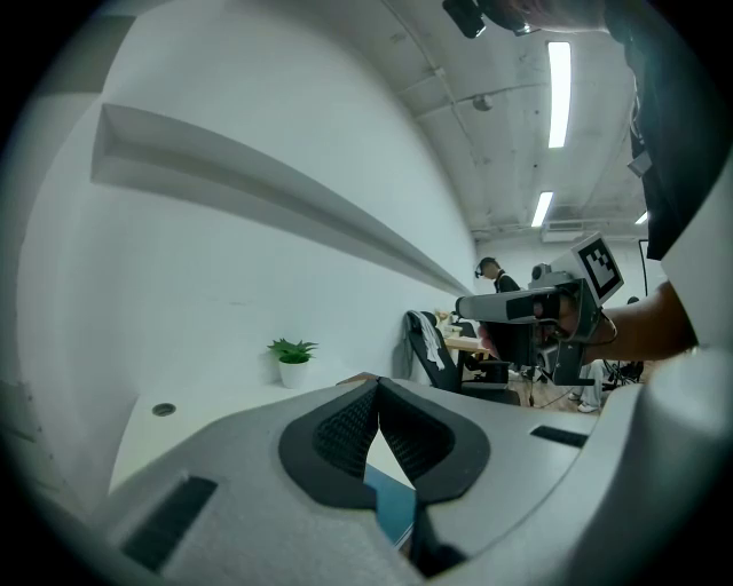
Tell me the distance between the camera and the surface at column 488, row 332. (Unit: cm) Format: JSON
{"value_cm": 18}
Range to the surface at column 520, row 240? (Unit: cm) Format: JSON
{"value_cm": 343}
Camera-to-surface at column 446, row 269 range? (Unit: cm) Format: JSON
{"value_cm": 174}
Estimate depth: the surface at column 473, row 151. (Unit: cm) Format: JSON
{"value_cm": 180}
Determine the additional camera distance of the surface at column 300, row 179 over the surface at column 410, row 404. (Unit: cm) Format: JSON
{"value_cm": 45}
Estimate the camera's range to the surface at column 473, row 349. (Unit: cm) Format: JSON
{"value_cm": 141}
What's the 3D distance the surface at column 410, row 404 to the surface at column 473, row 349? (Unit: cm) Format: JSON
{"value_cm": 169}
